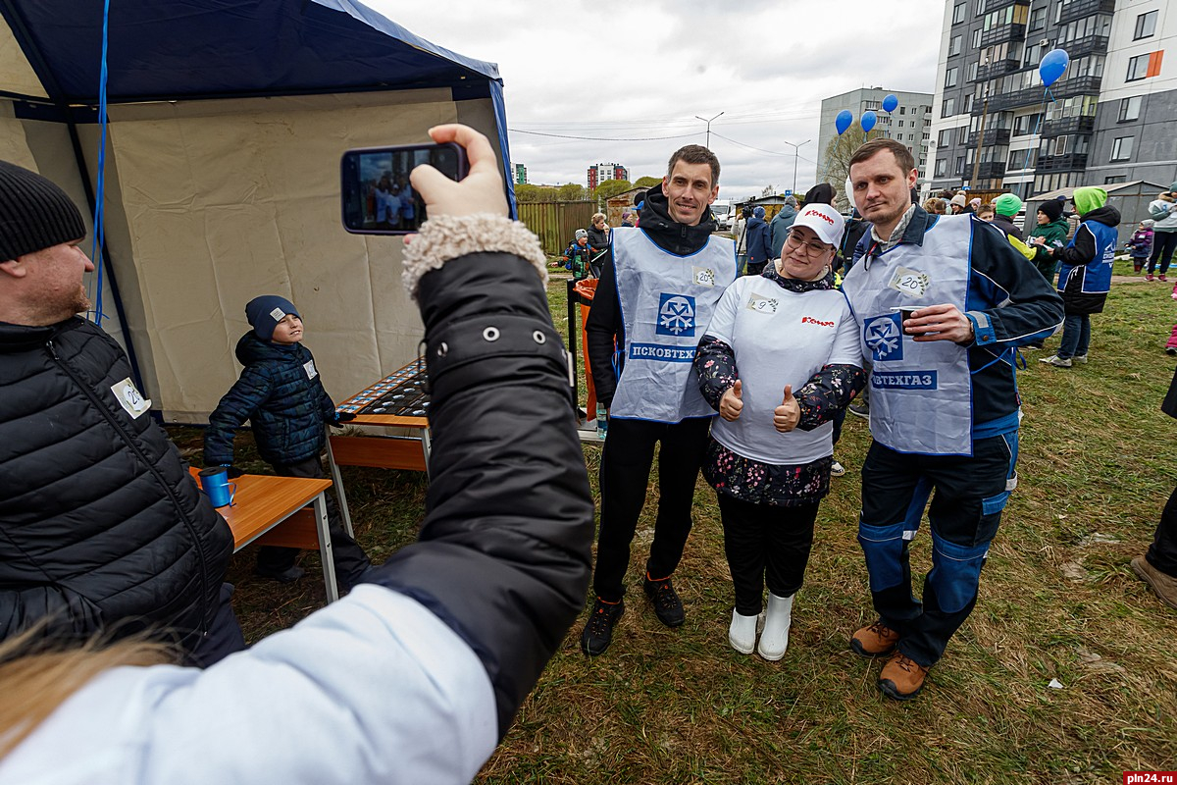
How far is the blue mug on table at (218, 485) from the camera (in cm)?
239.5
